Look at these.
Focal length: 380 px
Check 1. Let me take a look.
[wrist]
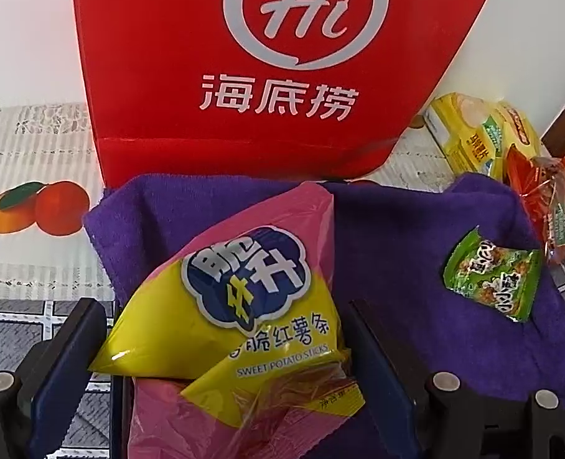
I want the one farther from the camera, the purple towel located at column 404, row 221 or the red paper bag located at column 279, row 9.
the purple towel
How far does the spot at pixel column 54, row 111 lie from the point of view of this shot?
approximately 11.1 inches
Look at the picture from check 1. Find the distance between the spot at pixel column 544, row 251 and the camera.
approximately 11.8 inches
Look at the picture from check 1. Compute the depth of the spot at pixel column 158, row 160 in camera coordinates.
approximately 9.5 inches
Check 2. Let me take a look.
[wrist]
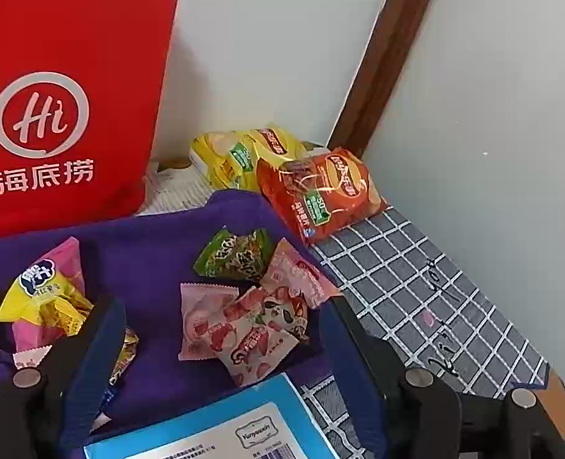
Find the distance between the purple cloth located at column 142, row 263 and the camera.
approximately 14.3 inches
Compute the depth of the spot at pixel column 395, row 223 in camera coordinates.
approximately 22.8 inches
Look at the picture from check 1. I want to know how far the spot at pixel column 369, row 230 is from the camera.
approximately 10.9 inches
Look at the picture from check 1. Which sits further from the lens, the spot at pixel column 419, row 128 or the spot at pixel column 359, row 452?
the spot at pixel column 419, row 128
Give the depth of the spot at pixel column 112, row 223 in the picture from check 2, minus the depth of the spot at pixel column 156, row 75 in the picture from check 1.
6.6 inches
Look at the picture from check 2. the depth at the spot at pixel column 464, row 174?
approximately 24.8 inches
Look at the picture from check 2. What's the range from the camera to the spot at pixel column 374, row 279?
approximately 18.4 inches
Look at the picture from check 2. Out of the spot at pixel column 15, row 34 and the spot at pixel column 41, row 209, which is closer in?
the spot at pixel column 15, row 34
